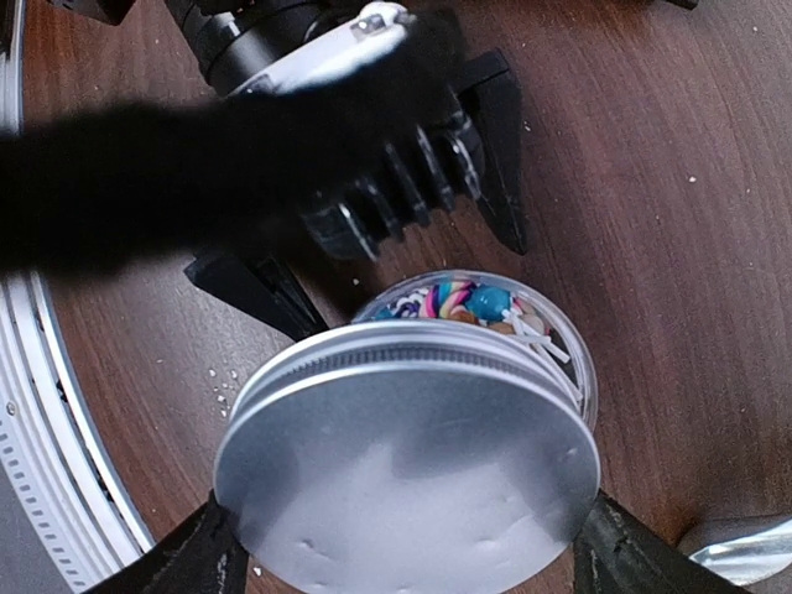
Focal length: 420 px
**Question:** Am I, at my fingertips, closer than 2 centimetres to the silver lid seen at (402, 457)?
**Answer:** No

